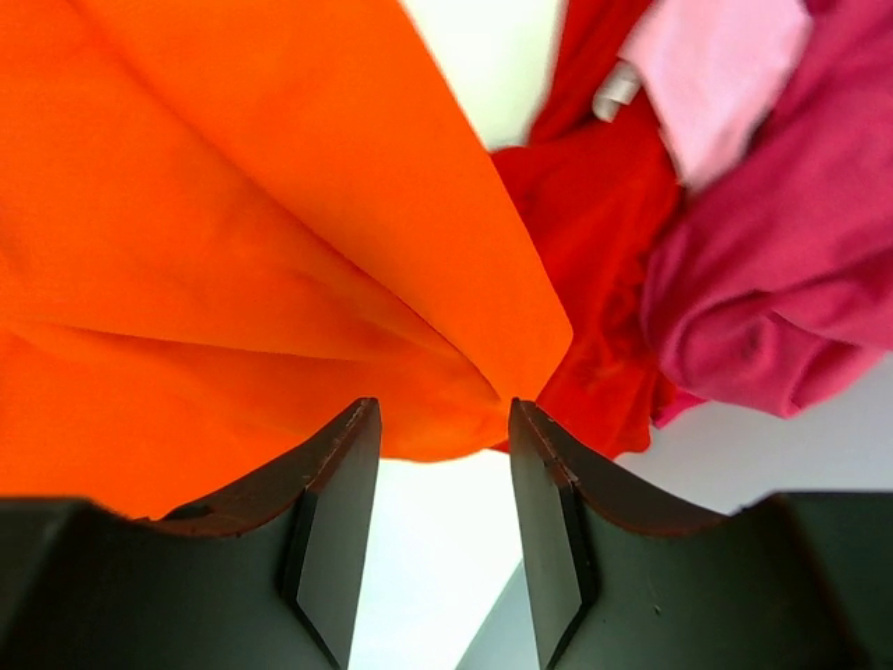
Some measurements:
Looking at the image, how far left or right of the fingertips is the orange cloth at (261, 229)? Tell me briefly.
6.8 centimetres left.
Determine how far the end effector tips are from the pale pink cloth at (715, 62). Answer in a sentence.
The gap is 18.6 centimetres.
How far forward is the orange cloth at (261, 229), measured from the fingertips along where the gripper points? Tell me briefly.
About 8.2 centimetres.
